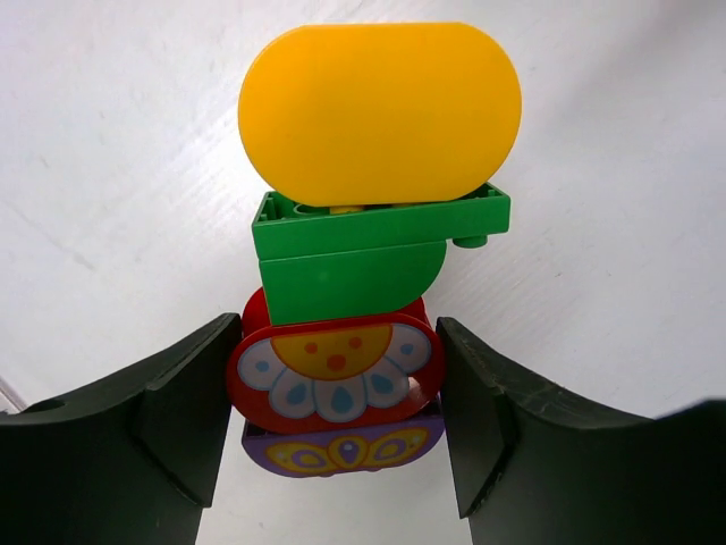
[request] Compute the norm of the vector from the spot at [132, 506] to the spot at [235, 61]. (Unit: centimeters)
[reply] 22.8cm
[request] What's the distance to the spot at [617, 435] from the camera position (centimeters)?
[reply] 4.5cm
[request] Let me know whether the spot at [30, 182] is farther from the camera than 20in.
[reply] nope
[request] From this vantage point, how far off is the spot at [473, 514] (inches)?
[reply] 4.0in
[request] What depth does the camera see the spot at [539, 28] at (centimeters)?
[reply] 23.7cm
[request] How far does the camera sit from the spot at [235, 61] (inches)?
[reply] 9.5in
